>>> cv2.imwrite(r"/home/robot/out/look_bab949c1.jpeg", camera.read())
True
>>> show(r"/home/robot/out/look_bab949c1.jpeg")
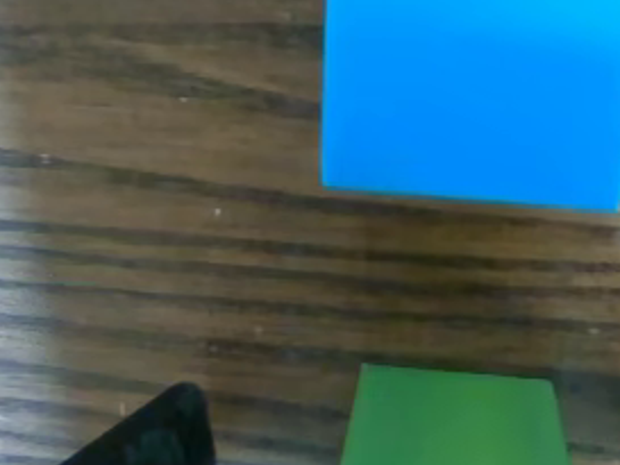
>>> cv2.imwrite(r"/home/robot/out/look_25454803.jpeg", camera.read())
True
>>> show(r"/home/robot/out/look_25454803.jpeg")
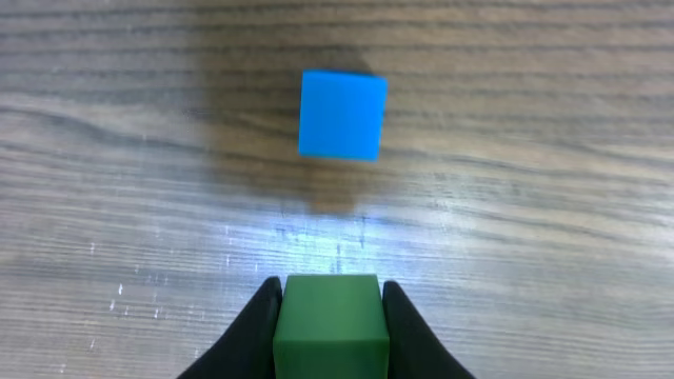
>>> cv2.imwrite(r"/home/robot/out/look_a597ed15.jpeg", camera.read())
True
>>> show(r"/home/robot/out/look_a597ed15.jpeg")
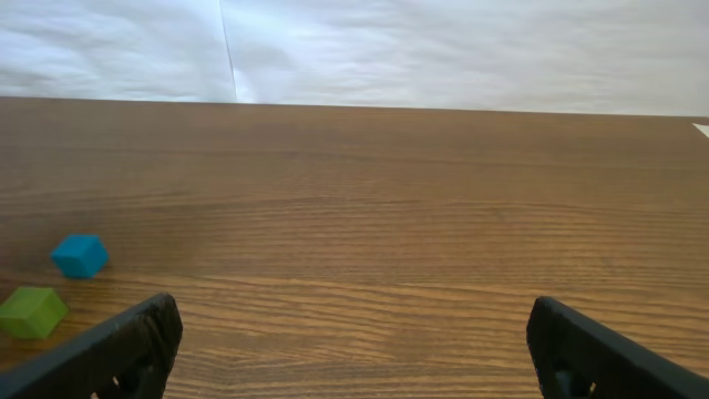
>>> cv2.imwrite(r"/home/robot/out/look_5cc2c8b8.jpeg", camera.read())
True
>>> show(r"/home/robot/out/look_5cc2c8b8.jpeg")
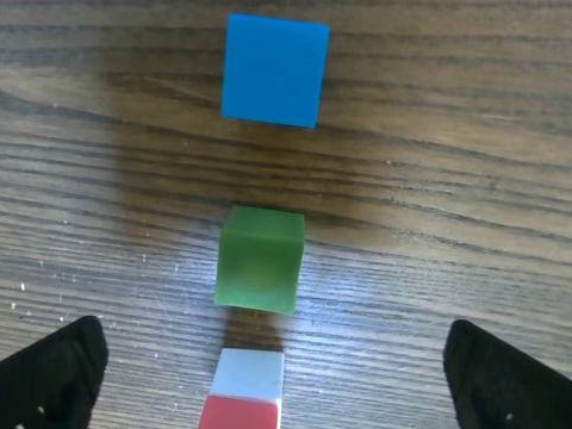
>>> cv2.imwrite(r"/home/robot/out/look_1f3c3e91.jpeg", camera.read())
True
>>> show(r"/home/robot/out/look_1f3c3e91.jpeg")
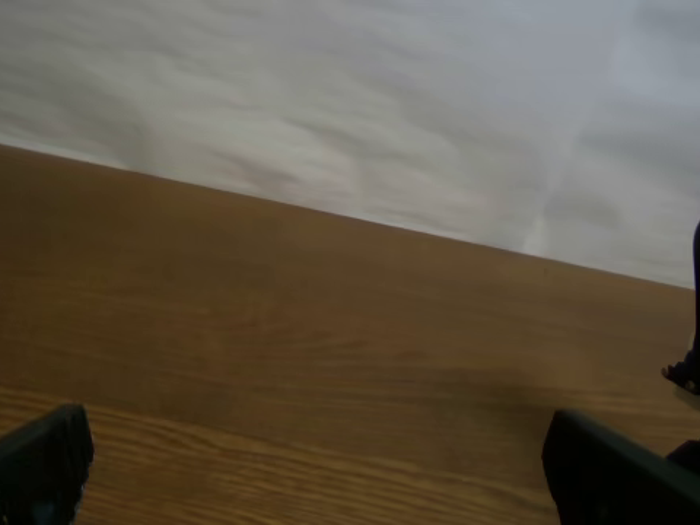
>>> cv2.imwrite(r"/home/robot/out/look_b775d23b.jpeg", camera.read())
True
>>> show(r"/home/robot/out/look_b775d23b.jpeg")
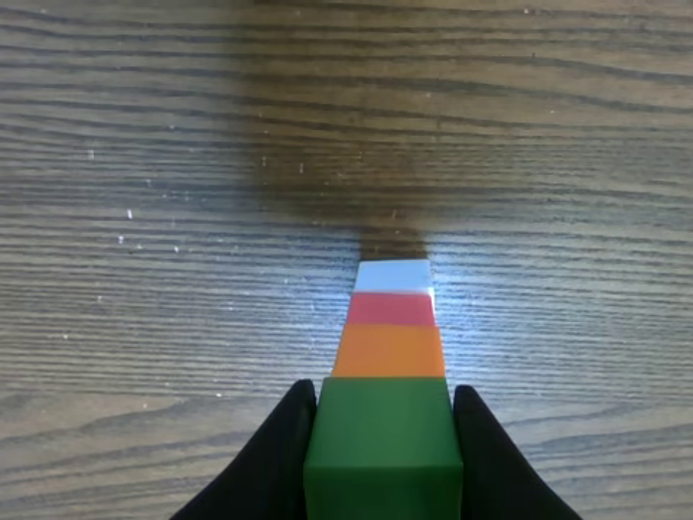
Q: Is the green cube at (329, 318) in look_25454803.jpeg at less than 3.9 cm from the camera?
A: No
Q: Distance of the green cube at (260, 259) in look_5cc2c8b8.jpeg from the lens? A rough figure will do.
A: 12 cm.
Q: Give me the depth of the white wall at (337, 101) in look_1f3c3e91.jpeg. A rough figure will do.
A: Somewhere near 58 cm.
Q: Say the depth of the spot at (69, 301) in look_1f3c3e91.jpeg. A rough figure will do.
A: It's 37 cm away.
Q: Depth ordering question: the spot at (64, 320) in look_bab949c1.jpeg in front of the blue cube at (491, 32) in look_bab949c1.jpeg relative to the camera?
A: No
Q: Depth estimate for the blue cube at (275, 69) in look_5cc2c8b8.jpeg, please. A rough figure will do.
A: Estimated at 10 cm.
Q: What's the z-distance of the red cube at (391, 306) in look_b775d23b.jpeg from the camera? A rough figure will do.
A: It's 13 cm away.
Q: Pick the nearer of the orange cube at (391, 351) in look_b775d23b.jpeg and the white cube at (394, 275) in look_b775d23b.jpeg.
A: The orange cube is the nearer one.
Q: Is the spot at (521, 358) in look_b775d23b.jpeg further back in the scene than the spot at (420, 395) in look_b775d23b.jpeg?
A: Yes
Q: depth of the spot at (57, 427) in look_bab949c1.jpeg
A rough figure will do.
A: It's 11 cm away.
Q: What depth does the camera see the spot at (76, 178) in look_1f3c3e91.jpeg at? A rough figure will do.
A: Maybe 56 cm.
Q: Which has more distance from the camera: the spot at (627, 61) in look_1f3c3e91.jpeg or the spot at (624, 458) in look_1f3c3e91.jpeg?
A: The spot at (627, 61) in look_1f3c3e91.jpeg is more distant.
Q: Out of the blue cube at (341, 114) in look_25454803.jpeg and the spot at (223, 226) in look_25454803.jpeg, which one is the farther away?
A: The more distant is the spot at (223, 226) in look_25454803.jpeg.
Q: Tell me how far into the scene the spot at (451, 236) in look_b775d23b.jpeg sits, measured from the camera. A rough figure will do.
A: 17 cm.
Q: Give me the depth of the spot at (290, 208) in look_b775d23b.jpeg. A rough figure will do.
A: The spot at (290, 208) in look_b775d23b.jpeg sits about 17 cm away.
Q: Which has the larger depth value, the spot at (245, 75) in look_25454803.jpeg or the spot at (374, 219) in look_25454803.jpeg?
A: The spot at (374, 219) in look_25454803.jpeg, it's more distant.
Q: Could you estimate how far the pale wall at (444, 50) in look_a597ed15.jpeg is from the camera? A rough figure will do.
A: The camera is 56 cm from the pale wall at (444, 50) in look_a597ed15.jpeg.
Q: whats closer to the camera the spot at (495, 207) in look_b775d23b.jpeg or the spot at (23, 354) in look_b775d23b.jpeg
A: The spot at (495, 207) in look_b775d23b.jpeg is the nearer one.
